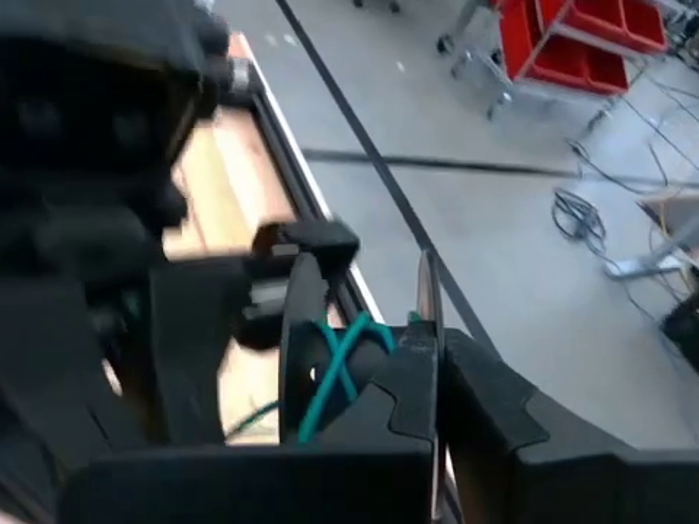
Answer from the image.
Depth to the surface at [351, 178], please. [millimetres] 1873 mm
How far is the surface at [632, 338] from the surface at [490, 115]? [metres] 1.564 m
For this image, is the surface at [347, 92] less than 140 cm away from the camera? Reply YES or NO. NO
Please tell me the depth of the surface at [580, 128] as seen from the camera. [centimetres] 325.7 cm
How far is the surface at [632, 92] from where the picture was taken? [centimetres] 423.7 cm
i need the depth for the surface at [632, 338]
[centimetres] 189.5 cm
